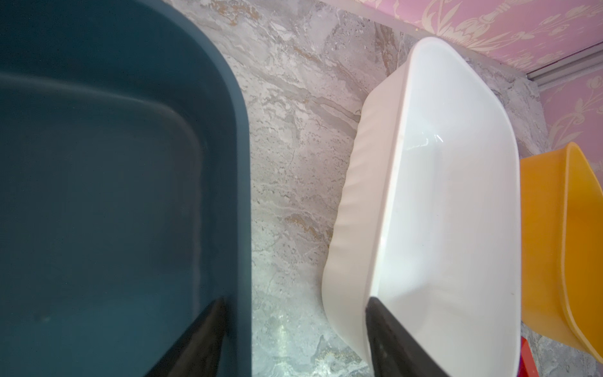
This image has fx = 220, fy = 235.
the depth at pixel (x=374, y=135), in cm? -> 16.8
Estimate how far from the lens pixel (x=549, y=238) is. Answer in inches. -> 9.6
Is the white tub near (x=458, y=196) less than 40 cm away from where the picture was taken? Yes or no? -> yes
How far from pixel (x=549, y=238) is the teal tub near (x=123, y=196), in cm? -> 39.3
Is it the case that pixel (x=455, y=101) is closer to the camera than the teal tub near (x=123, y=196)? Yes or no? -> no
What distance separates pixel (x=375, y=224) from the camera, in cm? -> 12.7
